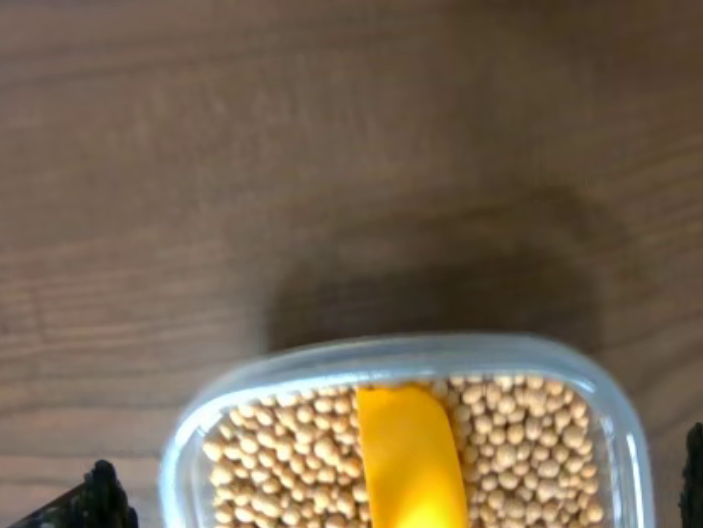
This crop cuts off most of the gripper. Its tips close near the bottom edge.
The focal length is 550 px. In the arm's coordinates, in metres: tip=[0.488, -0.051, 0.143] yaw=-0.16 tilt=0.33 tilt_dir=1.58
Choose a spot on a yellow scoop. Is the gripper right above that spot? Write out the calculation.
Yellow scoop: pixel (405, 436)
Where the gripper would land: (404, 385)
Offset right in the image ≈ 0.000 m
Offset up in the image ≈ -0.019 m
Image right, in the arm's axes = (cos(yaw), sin(yaw)) = (cos(-0.16), sin(-0.16)) = (0.987, -0.159)
Image up, in the arm's axes = (-sin(yaw), cos(yaw)) = (0.159, 0.987)
Move = offset right × image right + offset up × image up = 0.000 × (0.987, -0.159) + (-0.019) × (0.159, 0.987) = (-0.003, -0.019) m
New position = tip + move = (0.488, -0.051) + (-0.003, -0.019) = (0.485, -0.070) m
Length of the move = √((-0.003)² + (-0.019)²) = 0.019 m
Lined up (within 0.02 m)? 0.019 < 0.02, so yes
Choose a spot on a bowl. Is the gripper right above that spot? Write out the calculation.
Bowl: pixel (429, 356)
Where the gripper would land: (404, 385)
Offset right in the image ≈ 0.008 m
Offset up in the image ≈ 0.009 m
Image right, in the arm's axes = (cos(yaw), sin(yaw)) = (cos(-0.16), sin(-0.16)) = (0.987, -0.159)
Image up, in the arm's axes = (-sin(yaw), cos(yaw)) = (0.159, 0.987)
Move = offset right × image right + offset up × image up = 0.008 × (0.987, -0.159) + 0.009 × (0.159, 0.987) = (0.009, 0.008) m
New position = tip + move = (0.488, -0.051) + (0.009, 0.008) = (0.497, -0.043) m
Length of the move = √(0.009² + 0.008²) = 0.012 m
Lined up (within 0.02 m)? 0.012 < 0.02, so yes
